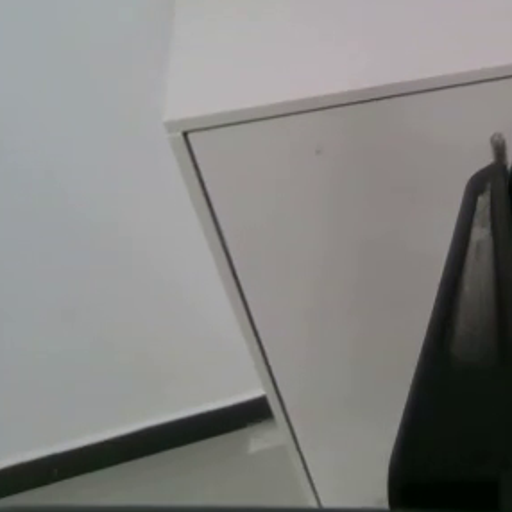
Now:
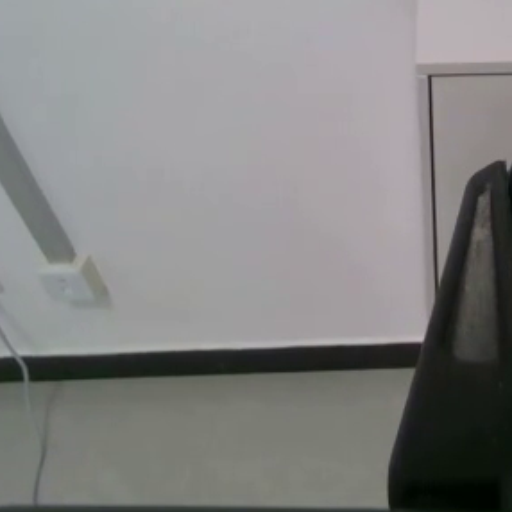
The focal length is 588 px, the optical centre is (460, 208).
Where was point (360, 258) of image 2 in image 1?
[197, 319]
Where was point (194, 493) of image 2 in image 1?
out of view
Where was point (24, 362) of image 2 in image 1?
out of view
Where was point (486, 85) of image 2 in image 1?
[254, 132]
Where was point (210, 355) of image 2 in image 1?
[40, 462]
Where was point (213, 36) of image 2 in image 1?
out of view
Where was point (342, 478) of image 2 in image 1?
out of view
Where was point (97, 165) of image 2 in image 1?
out of view
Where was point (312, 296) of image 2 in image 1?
[151, 370]
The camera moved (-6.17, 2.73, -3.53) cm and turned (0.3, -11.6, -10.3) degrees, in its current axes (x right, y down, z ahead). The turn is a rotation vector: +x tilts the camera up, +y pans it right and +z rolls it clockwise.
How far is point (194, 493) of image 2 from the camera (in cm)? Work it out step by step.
Match in image 1: out of view, so can't triangulate
Estimated depth ≈ 89.8 cm
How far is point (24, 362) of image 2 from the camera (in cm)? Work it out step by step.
Match in image 1: out of view, so can't triangulate
Estimated depth ≈ 99.4 cm
